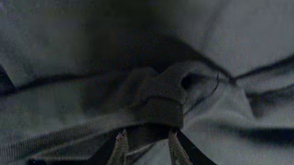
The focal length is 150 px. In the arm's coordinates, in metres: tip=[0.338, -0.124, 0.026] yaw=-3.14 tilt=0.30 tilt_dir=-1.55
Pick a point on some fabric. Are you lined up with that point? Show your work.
Fabric: at (160, 107)
Spot straight below the gripper: (146, 125)
Error right in the image ≈ 0.010 m
Error up in the image ≈ 0.014 m
Image right, in the arm's axes = (cos(yaw), sin(yaw)) = (cos(-3.14), sin(-3.14)) = (-1.000, -0.002)
Image up, in the arm's axes = (-sin(yaw), cos(yaw)) = (0.002, -1.000)
Move = error right × image right + error up × image up = 0.010 × (-1.000, -0.002) + 0.014 × (0.002, -1.000) = (-0.010, -0.014) m
Goal = tip + move = (0.338, -0.124) + (-0.010, -0.014) = (0.328, -0.138) m
Distance to move = √((-0.010)² + (-0.014)²) = 0.017 m
Lined up (within 0.02 m)? 0.017 < 0.02, so yes
